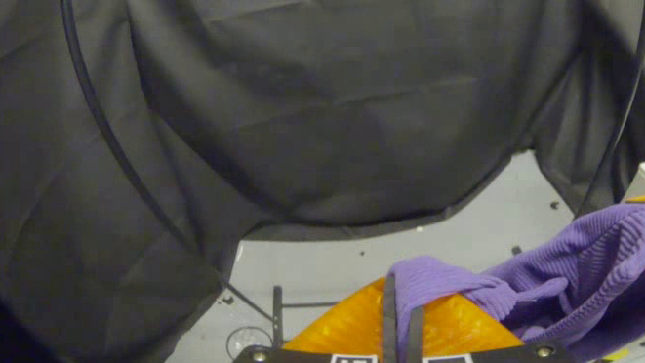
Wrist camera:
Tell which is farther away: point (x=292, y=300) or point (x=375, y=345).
It would be point (x=292, y=300).

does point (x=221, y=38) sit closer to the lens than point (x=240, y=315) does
yes

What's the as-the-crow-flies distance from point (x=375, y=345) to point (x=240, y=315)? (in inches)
It comes to 37.5 in.

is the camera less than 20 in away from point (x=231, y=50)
no

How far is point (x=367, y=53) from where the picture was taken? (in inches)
Roughly 31.9 in from the viewpoint.

